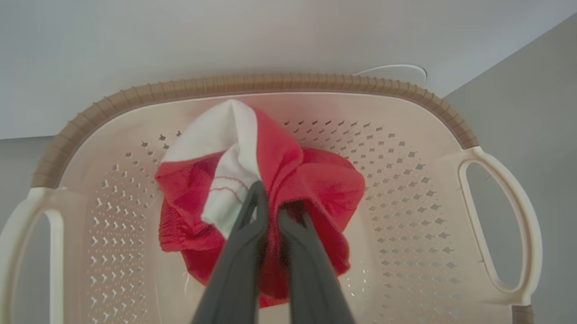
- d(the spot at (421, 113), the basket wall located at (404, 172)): 6.7 cm
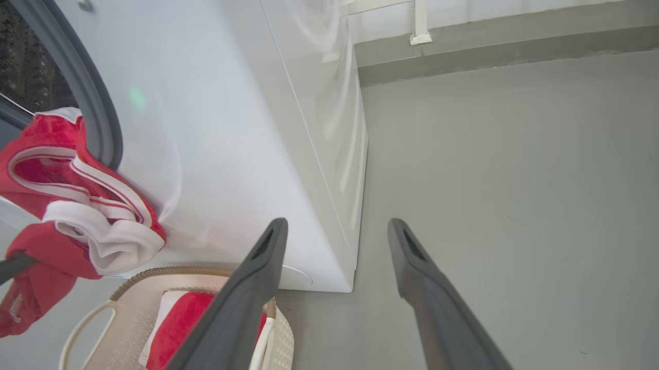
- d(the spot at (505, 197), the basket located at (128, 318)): 69.5 cm
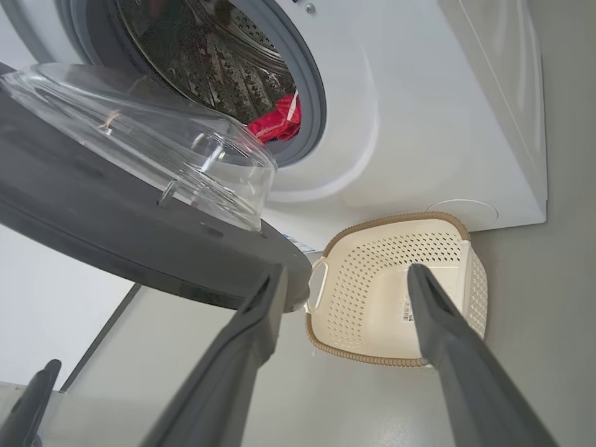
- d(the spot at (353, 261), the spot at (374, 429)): 29.7 cm
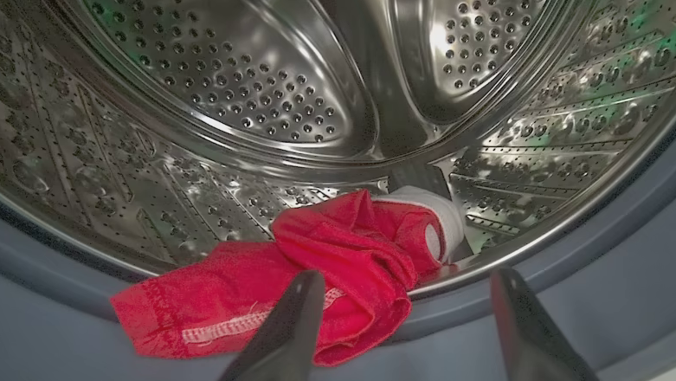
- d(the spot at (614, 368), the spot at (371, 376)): 11.4 cm
